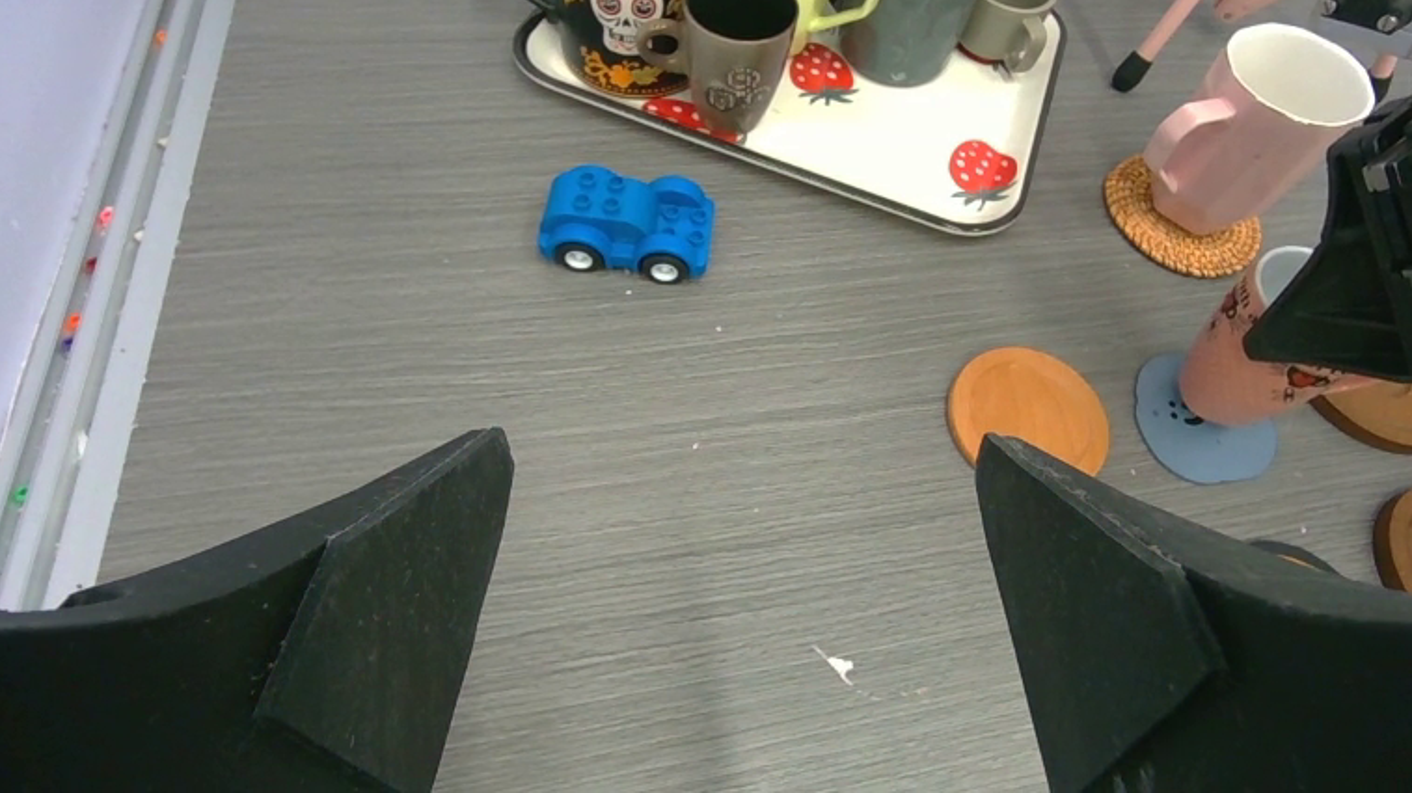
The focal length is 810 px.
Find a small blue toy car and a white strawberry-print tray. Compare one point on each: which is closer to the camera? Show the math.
Small blue toy car: at (621, 224), depth ≈ 44.0 cm
White strawberry-print tray: at (923, 151), depth ≈ 54.2 cm
Compare the depths: 44.0 < 54.2
Closer: small blue toy car
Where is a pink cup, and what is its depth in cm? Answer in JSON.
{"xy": [1235, 391], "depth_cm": 41.3}
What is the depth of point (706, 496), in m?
0.402
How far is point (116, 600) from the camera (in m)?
0.070
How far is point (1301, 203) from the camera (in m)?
0.567
